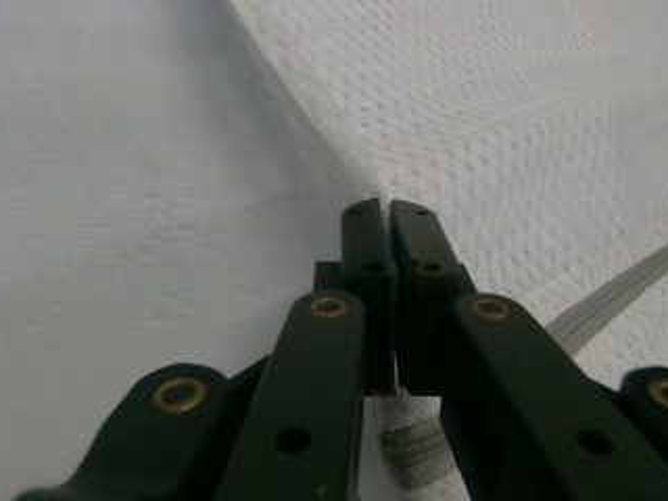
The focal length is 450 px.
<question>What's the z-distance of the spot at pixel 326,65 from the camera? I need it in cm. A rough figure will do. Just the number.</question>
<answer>16</answer>
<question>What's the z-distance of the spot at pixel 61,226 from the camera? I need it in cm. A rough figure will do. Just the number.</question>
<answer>11</answer>
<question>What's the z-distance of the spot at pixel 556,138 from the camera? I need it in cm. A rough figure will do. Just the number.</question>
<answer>19</answer>
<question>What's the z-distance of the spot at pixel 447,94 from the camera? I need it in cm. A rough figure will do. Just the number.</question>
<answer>17</answer>
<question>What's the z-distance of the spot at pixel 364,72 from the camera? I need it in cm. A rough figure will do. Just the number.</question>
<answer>16</answer>
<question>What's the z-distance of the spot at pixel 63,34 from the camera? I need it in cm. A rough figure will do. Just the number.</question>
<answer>13</answer>
